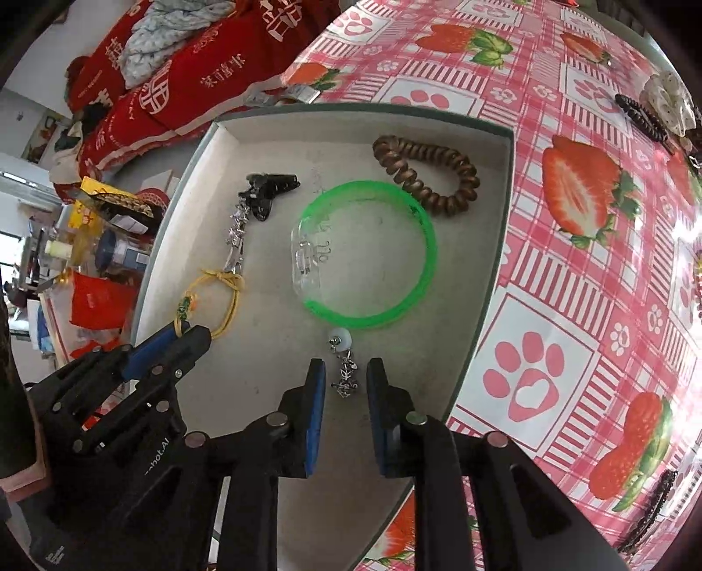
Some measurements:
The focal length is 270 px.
(1) Work out how far the point at <251, 384> is from the point at <367, 360>. Use cm.
Solution: 7.5 centimeters
(2) What is the depth value of the point at <367, 360> (cm)?
Solution: 13.4 centimeters
(3) Depth of the point at <201, 233> from the viewer (cm)?
Solution: 19.1 centimeters
(4) Compare the point at <452, 233> with the point at <166, 119>: which one is closer to the camera?
Solution: the point at <452, 233>
(5) I'd like the distance from the camera to the point at <251, 384>. Use cm.
Solution: 15.5 centimeters
(6) Please verify whether the lens is less than 4 centimeters from the point at <442, 448>.
Solution: no
(7) Quick one: depth of the point at <367, 430> (cm)?
Solution: 12.9 centimeters
